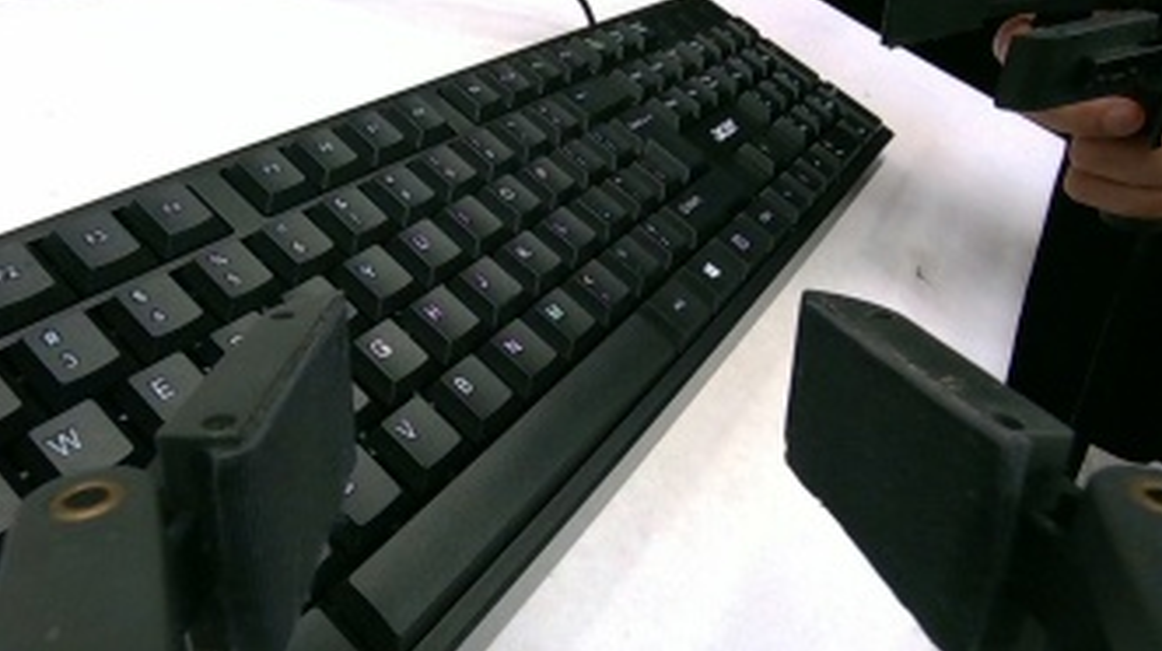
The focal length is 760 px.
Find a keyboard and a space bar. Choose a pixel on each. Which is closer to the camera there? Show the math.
Keyboard: at (551, 211), depth ≈ 23.5 cm
Space bar: at (414, 575), depth ≈ 14.4 cm
Compare the depths: 14.4 < 23.5
Closer: space bar
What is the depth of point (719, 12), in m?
0.393
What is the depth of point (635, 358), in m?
0.203
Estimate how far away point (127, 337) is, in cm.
15.6
